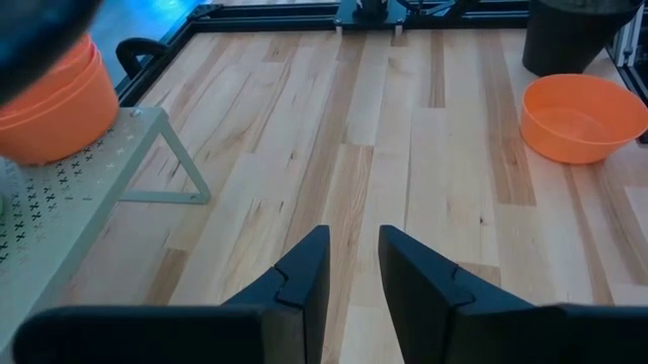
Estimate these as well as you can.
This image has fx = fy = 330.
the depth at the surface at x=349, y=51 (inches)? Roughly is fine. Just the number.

22

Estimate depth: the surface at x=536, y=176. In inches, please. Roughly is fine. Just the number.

14

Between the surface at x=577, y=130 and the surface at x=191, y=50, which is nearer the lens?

surface at x=577, y=130

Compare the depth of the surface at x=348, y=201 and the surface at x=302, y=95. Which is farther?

surface at x=302, y=95

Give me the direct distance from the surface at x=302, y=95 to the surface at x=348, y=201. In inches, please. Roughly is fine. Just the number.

8

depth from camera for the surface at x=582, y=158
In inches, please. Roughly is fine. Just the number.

14

